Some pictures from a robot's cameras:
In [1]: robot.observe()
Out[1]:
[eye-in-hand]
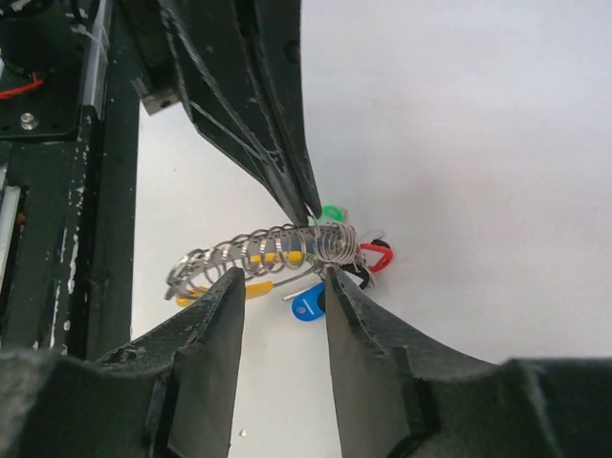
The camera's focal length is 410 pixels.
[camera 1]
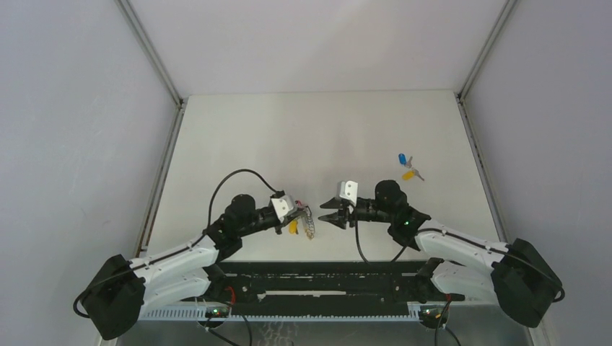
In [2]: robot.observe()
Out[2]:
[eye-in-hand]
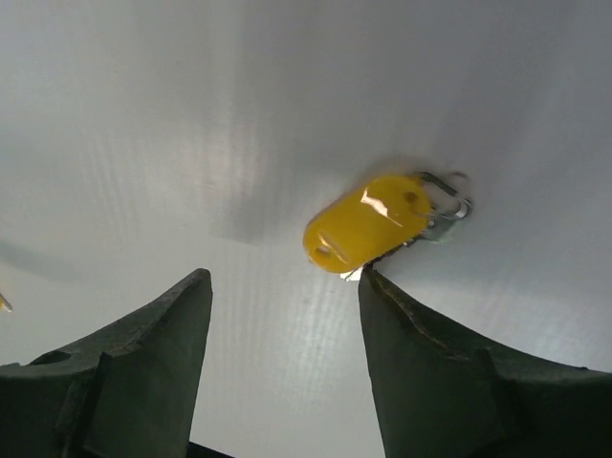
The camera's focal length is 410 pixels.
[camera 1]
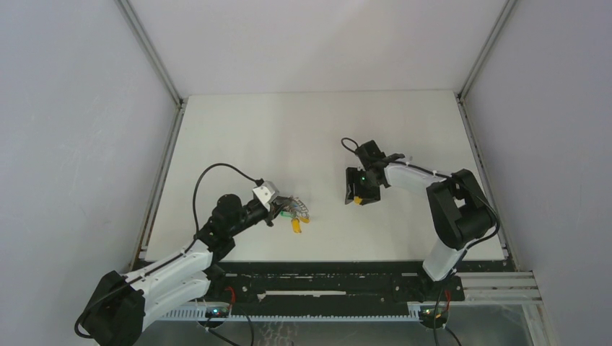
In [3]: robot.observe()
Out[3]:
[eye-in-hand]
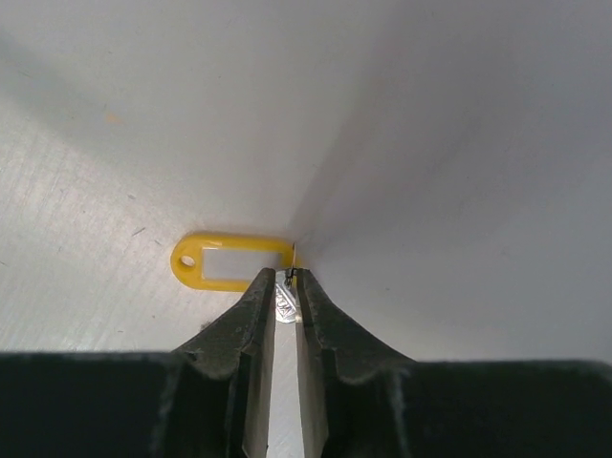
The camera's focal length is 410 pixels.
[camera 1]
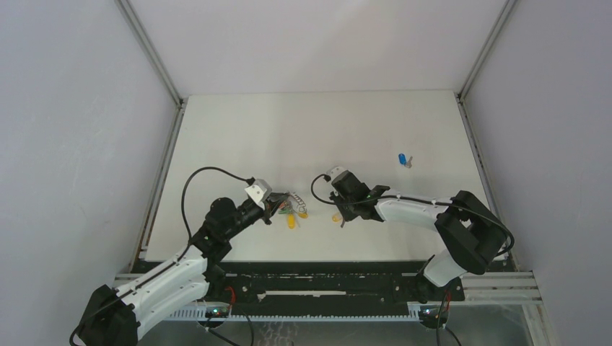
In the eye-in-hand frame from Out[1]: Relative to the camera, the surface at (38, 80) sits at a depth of 35.9cm.
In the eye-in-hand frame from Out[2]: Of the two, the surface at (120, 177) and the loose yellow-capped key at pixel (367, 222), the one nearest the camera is the loose yellow-capped key at pixel (367, 222).
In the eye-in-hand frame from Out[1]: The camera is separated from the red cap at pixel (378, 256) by 32.7cm.
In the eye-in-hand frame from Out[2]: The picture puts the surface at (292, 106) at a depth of 12.1cm.
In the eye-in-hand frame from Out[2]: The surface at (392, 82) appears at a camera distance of 11.0cm.
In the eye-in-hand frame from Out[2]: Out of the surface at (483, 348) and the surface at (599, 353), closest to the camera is the surface at (483, 348).
